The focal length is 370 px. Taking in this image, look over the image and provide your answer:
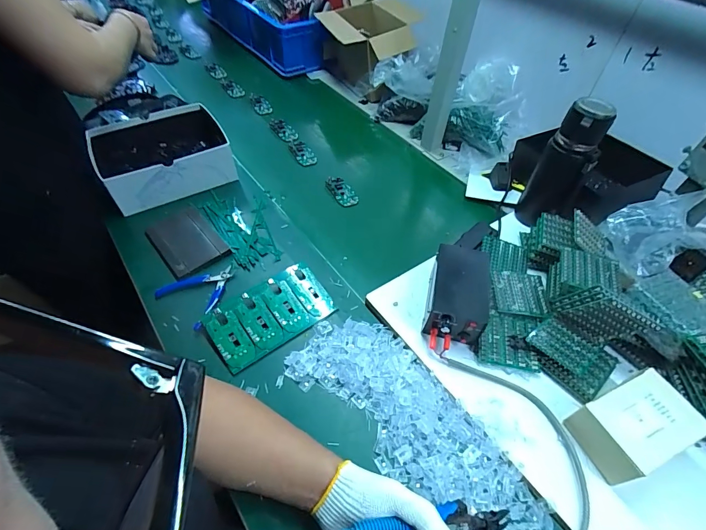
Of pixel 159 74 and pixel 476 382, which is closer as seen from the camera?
pixel 476 382

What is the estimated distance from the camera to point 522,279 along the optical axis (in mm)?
623

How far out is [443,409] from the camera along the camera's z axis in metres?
0.498

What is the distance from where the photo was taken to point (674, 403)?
17.75 inches

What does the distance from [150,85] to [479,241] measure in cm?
87.6

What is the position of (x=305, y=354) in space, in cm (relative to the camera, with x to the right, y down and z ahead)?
(-7.0, 13.2, 53.8)

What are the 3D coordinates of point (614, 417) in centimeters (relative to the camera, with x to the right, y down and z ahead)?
(31.4, 18.4, 44.0)

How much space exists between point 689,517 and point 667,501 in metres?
0.025

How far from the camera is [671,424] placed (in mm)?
434

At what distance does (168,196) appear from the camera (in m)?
0.709

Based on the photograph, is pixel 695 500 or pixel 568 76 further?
pixel 568 76

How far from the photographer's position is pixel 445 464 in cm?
45.1

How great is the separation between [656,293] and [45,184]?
0.951 m

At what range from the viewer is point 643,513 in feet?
1.406

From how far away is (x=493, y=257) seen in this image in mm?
644

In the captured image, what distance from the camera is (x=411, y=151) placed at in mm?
924

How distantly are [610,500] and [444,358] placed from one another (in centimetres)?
24.7

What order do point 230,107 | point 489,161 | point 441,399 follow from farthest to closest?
point 230,107, point 489,161, point 441,399

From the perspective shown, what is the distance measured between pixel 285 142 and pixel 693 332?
2.666 ft

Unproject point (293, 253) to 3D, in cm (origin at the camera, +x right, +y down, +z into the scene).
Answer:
(-10.7, -1.9, 66.1)

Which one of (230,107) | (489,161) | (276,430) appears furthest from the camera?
(230,107)

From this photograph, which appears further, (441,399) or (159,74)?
(159,74)

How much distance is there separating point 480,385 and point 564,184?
0.406m
